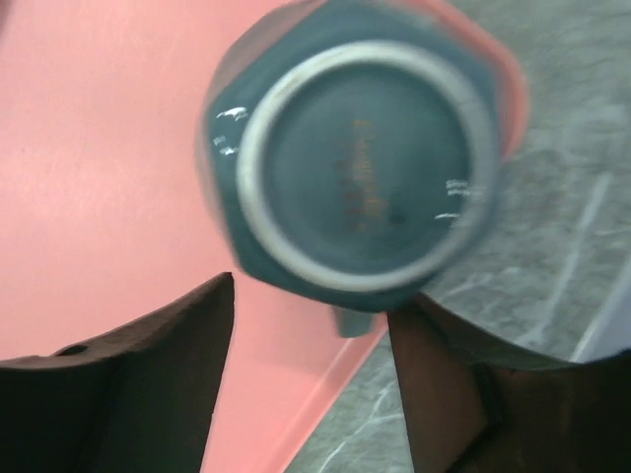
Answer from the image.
| point (16, 355) distance from viewpoint | 20.1 cm |
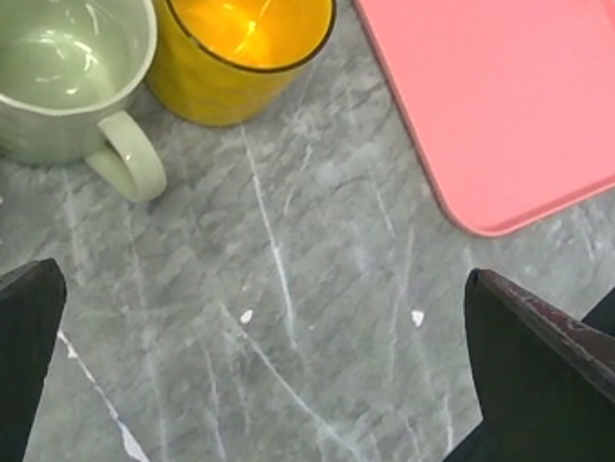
| point (4, 74) distance from viewpoint | 36.3 cm |
